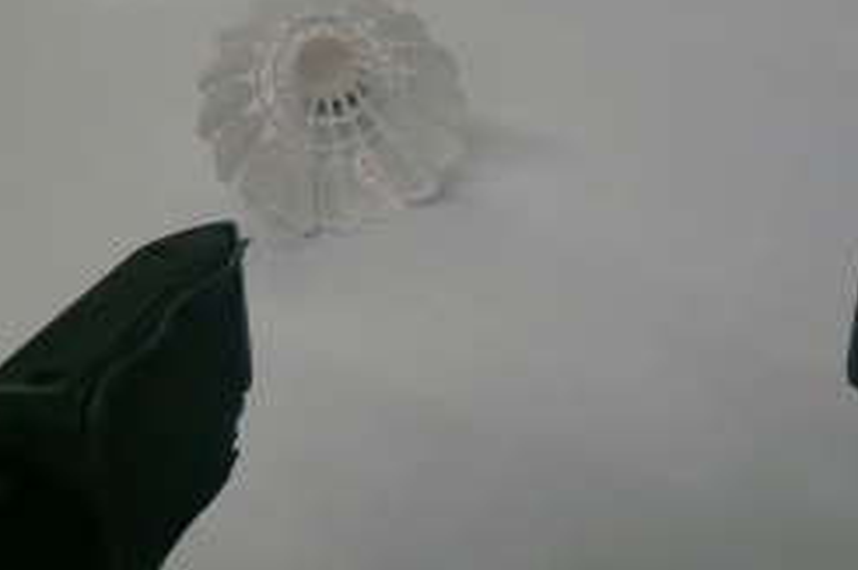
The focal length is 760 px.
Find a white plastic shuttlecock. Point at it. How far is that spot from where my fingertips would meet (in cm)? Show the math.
Where the fingertips would meet: at (545, 254), depth ≈ 11.2 cm
White plastic shuttlecock: at (334, 103), depth ≈ 19.2 cm
Ahead = object depth − fingertip depth = 19.2 − 11.2 = 8.0 cm
Right of the fingertips ≈ -4.7 cm
Down from the fingertips ≈ -3.3 cm
Distance = √(ahead² + right² + down²) = √(8.0² + (-4.7)² + (-3.3)²) = 9.8 cm
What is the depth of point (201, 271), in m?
0.08
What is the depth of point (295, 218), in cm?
19.6
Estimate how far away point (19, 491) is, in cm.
6.3
